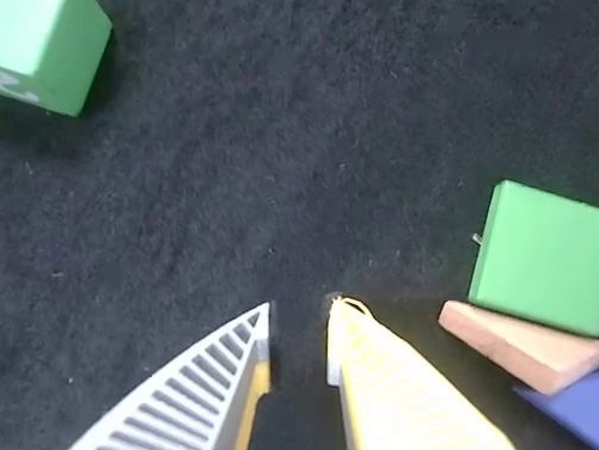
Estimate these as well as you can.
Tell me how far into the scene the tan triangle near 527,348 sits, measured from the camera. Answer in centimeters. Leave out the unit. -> 13.8
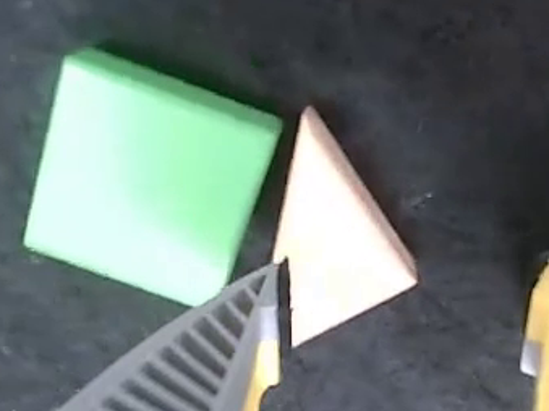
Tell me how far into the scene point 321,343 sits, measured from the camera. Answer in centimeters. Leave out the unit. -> 13.7
